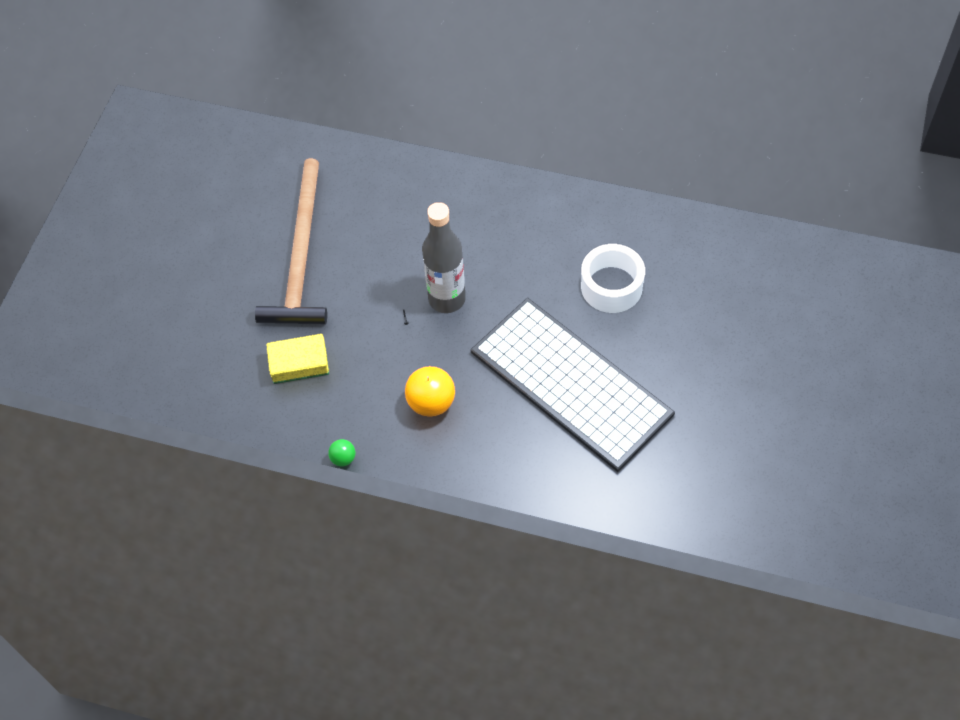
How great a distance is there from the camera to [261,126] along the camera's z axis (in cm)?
239.1

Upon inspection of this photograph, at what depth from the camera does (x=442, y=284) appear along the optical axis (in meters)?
2.116

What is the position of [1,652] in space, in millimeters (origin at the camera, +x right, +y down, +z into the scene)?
(-989, 604, 2863)

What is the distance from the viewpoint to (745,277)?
220.2 cm

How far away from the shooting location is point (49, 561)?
78.68 inches

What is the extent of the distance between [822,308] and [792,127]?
4.681ft

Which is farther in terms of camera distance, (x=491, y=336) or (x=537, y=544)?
(x=491, y=336)

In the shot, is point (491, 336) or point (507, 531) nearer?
point (507, 531)

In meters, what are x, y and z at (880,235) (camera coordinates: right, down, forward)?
(0.956, -0.297, 3.308)

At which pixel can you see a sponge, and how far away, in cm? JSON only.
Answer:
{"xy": [297, 359], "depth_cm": 211.7}

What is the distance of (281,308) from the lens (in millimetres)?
2172

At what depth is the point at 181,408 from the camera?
2118 mm

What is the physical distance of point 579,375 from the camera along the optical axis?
2104 millimetres

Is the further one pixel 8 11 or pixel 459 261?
pixel 8 11

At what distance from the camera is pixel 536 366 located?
2.118 metres

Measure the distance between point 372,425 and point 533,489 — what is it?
0.265 metres

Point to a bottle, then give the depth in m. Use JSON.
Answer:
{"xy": [443, 262], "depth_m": 2.066}

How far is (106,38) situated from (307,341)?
1.930m

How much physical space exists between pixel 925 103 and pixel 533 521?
8.131 ft
